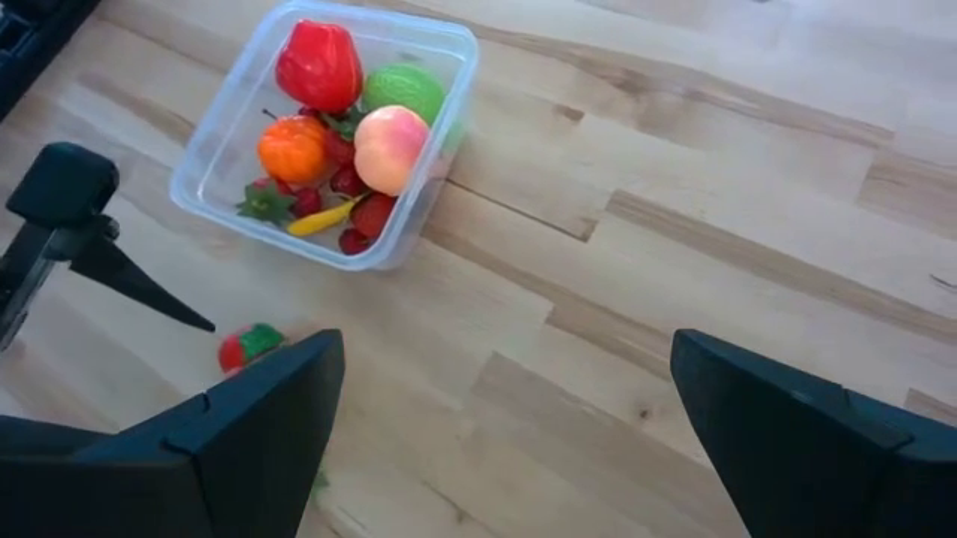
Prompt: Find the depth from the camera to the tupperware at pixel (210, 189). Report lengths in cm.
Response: roughly 33.2 cm

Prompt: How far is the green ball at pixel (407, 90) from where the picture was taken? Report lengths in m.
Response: roughly 0.322 m

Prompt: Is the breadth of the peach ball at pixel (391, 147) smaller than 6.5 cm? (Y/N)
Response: Y

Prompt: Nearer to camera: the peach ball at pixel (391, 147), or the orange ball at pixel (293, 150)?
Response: the peach ball

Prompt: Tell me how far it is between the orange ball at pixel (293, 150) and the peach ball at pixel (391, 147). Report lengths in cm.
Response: roughly 8.9 cm

